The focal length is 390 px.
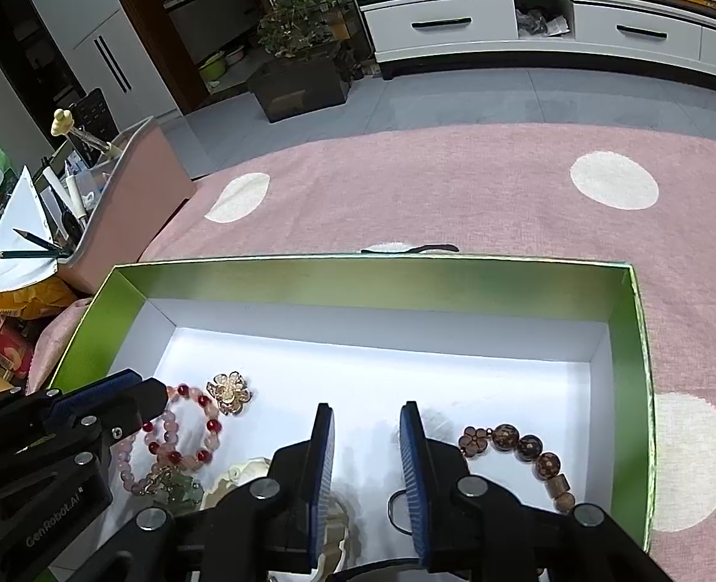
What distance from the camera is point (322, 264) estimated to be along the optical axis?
0.514 feet

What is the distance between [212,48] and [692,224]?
3.304 m

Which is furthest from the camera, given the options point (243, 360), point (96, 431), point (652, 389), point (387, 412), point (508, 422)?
point (243, 360)

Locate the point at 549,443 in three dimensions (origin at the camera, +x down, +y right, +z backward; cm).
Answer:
(6.6, 8.4, -14.5)

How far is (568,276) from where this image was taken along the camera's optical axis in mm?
121

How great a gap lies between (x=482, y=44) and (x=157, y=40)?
76.52 inches

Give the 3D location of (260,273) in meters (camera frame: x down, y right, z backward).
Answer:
(-0.008, -0.044, -0.173)

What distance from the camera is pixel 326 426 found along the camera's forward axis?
0.106 metres

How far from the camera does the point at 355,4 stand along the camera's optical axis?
1.254 meters

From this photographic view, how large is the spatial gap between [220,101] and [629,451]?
2588mm

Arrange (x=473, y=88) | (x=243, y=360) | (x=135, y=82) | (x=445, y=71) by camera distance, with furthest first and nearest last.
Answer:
(x=135, y=82) > (x=445, y=71) > (x=473, y=88) > (x=243, y=360)

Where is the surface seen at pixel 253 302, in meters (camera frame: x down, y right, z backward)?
(0.005, -0.055, -0.196)

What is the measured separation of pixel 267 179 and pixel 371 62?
1528 mm

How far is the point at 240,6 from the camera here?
8.697 ft

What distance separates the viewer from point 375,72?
5.152 feet

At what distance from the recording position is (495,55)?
4.263 ft

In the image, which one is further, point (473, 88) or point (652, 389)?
point (473, 88)

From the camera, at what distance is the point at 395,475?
0.158 m

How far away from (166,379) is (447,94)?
4.635 feet

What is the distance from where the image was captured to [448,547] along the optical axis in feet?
0.191

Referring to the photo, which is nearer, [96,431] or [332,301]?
[96,431]

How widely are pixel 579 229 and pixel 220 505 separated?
9.41 inches

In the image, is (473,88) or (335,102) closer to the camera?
(473,88)
